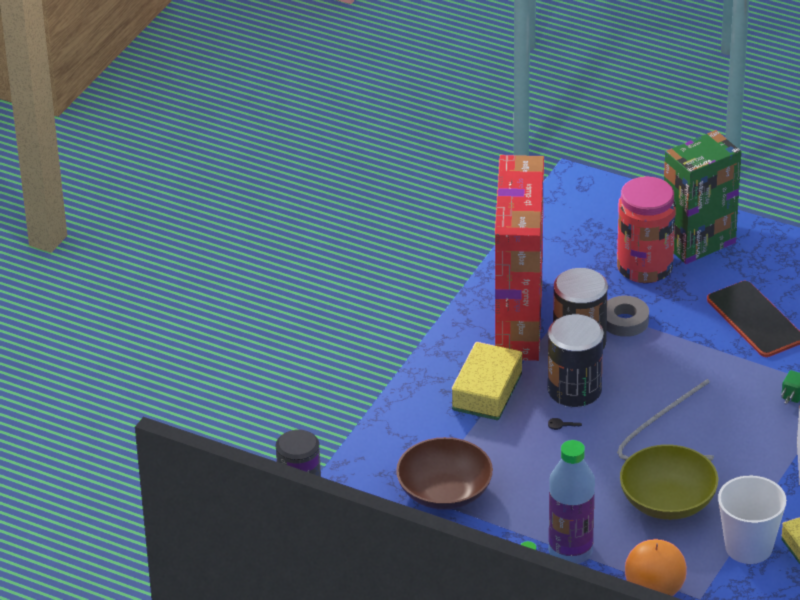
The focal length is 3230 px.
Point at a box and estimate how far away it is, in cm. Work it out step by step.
Pixel: (704, 194)
Opposite edges: (703, 136), (703, 256)
Apparent size = 256 - 136 = 120 px
True size ~ 17.9 cm
Depth = focal length * true size / apparent size = 3230 * 17.9 / 120 = 481.8 cm
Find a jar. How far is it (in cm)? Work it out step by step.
Pixel: (646, 230)
Opposite edges: (644, 282), (648, 177)
Apparent size = sqrt((648 - 644)**2 + (282 - 177)**2) = 105 px
True size ~ 15.1 cm
Depth = focal length * true size / apparent size = 3230 * 15.1 / 105 = 464.5 cm
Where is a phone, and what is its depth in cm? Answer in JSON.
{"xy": [755, 318], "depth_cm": 452.2}
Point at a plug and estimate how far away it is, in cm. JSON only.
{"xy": [791, 387], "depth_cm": 438.0}
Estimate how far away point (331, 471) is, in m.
4.311
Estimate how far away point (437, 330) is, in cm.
452.8
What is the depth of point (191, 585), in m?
3.905
